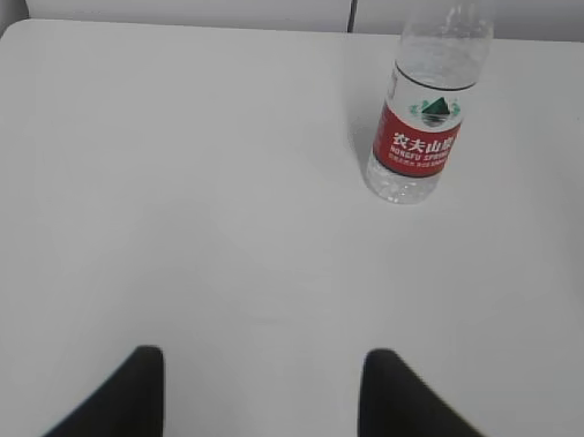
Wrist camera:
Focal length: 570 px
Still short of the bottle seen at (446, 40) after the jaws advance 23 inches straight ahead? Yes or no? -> No.
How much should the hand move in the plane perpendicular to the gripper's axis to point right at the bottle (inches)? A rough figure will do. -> Right by 5 inches, then up by 2 inches.
